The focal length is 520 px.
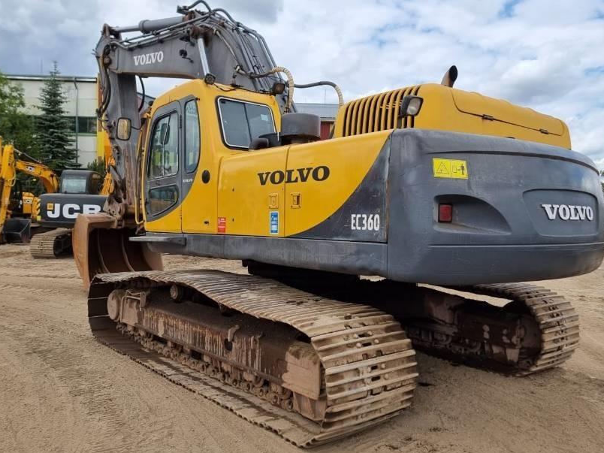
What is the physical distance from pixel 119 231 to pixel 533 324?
6458mm

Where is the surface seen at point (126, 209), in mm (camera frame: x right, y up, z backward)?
(-2544, 252, -7687)

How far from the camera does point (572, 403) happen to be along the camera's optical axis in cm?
389

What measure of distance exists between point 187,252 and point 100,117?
13.8ft

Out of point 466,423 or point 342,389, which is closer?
point 342,389

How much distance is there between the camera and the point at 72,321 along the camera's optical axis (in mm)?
7062

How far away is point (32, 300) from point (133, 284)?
3913 mm

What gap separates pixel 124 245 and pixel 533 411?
21.9 ft

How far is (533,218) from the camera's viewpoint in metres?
3.07

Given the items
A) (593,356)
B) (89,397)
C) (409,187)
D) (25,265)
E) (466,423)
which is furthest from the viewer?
(25,265)

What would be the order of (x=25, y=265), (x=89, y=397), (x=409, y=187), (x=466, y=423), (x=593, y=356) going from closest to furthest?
(x=409, y=187) < (x=466, y=423) < (x=89, y=397) < (x=593, y=356) < (x=25, y=265)

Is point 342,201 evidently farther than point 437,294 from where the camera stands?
No

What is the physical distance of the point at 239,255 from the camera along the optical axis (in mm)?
4180

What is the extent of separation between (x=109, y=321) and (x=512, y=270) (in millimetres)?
4800

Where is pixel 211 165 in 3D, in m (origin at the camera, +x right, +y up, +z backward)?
(-0.78, 0.53, -4.52)

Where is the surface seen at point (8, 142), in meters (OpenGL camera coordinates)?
(-18.09, 5.21, -33.11)

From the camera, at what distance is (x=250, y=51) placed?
608 centimetres

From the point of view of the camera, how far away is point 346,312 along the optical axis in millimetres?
3420

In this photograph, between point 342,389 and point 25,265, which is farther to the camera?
point 25,265

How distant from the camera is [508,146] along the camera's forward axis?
3.09m

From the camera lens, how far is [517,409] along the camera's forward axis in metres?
3.80

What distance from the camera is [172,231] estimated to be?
16.8 feet

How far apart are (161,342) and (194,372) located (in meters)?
0.89
